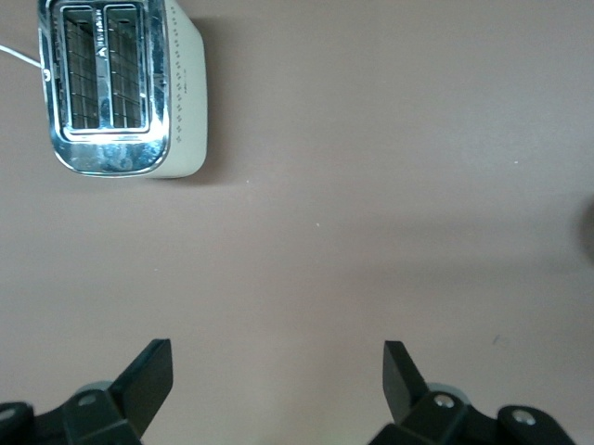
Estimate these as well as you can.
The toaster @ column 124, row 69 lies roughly 18 inches from the fingertips.
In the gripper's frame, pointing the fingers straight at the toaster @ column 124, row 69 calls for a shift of 8 inches left and 9 inches up.
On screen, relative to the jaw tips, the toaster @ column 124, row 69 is higher.
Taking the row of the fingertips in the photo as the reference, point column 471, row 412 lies below it.
